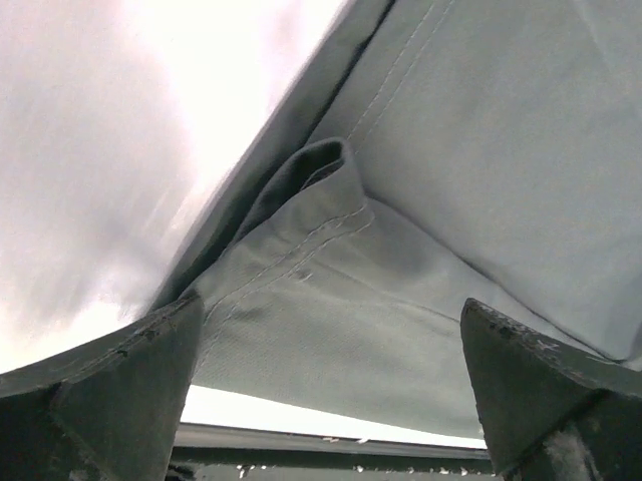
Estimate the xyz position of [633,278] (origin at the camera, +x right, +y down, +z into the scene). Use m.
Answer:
(0.205, 0.025, 0.274)

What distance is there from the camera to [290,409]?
0.209m

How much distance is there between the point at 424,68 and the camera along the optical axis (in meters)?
0.148

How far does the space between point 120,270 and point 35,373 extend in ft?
0.223

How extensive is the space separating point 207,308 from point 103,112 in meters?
0.073

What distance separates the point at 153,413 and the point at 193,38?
3.90 inches

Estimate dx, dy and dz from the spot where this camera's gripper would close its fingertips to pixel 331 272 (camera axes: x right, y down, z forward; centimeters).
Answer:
(0.2, -0.8, 2.1)

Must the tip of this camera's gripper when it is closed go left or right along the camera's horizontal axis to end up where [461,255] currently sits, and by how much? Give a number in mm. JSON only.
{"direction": "right", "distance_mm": 65}

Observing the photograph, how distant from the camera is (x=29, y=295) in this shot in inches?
5.32

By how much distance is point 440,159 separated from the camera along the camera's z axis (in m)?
0.170

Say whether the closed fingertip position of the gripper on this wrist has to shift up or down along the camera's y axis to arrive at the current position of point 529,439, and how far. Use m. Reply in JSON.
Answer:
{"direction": "down", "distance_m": 0.023}

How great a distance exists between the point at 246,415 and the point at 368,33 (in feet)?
0.551

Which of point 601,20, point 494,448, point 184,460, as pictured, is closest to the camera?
point 494,448

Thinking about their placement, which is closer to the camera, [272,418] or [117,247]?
[117,247]

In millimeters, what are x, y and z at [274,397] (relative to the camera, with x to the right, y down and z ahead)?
(-21, 72, 198)

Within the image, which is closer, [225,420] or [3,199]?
[3,199]

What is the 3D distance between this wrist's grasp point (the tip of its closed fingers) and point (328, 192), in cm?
3.7

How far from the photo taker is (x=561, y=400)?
0.078m

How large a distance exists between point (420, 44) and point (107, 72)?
9.6 cm

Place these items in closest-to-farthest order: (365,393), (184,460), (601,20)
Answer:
(601,20) → (184,460) → (365,393)

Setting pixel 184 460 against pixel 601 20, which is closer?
pixel 601 20

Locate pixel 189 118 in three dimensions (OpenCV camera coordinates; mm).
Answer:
(-39, -36, 127)

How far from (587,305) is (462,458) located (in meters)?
0.143

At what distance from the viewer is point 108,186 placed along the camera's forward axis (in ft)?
0.421

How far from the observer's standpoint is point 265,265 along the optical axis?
0.155m

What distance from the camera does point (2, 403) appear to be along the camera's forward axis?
60mm

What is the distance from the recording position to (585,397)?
70 millimetres
